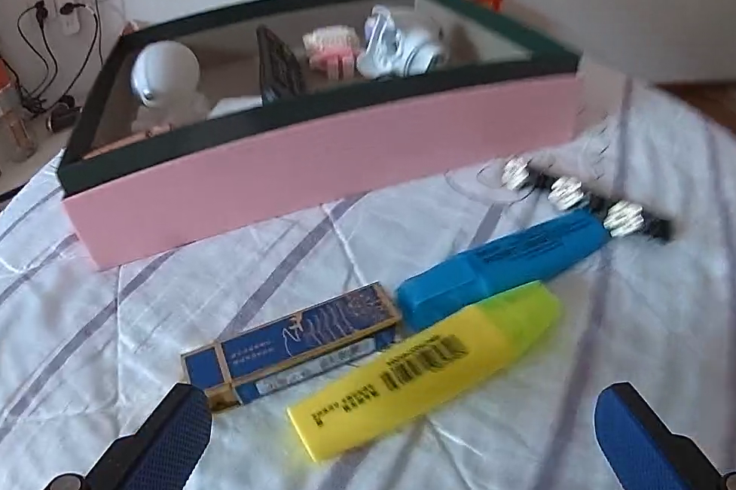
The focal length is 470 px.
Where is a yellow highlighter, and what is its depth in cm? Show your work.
Pixel: (426, 372)
Opposite edges: (409, 335), (446, 404)
Span in pixels = sqrt((446 - 409)^2 + (404 - 335)^2) = 78 px
Physical span: about 2.6 cm
Distance = focal length * physical span / span in pixels = 470 * 2.6 / 78 = 15.7 cm
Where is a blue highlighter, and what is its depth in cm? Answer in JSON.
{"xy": [503, 262], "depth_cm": 18.2}
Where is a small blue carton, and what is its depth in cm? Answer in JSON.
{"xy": [293, 351], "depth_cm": 15.4}
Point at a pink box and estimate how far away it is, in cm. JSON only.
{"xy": [328, 156], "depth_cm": 21.6}
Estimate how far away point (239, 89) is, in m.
0.331
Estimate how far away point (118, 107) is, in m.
0.273
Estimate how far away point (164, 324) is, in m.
0.174
